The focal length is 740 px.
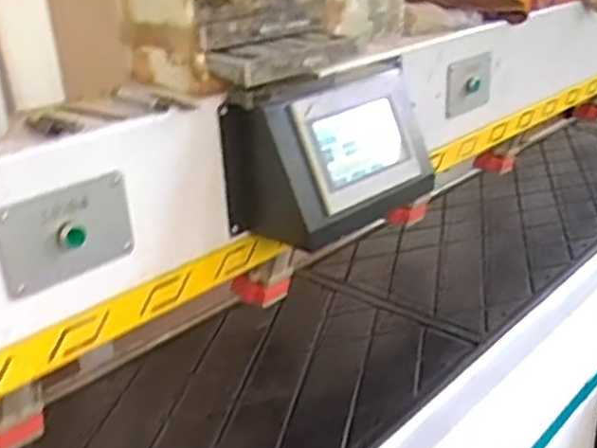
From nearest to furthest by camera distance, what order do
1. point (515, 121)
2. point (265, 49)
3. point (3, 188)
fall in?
point (3, 188), point (265, 49), point (515, 121)

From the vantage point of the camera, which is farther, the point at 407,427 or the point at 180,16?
the point at 407,427

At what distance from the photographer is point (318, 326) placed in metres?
1.303

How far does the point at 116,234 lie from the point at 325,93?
1.032ft

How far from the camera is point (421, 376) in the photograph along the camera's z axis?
1158 mm

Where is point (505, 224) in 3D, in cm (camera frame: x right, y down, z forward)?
(49.0, 0.2, 171.2)

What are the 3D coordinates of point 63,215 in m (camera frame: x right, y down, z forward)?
(-0.244, -0.008, 0.787)

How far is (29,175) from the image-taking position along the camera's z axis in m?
0.748

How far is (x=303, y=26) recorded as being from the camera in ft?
3.434

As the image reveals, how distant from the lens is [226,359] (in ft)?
4.106

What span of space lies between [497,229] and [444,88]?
50.5cm

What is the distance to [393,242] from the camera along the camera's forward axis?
63.82 inches

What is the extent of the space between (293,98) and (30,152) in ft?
1.095

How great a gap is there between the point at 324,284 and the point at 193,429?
46.5 cm

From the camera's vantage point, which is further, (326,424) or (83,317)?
(326,424)

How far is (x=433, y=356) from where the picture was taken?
1.210 meters

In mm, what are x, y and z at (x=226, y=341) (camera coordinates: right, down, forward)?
(-124, 203, 1272)

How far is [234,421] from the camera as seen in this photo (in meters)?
1.053

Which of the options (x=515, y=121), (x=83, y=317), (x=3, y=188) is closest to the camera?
(x=3, y=188)

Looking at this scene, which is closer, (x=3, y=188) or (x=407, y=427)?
(x=3, y=188)

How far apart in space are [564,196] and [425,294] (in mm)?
627

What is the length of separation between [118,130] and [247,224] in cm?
23.1

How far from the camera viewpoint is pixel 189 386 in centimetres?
117.9
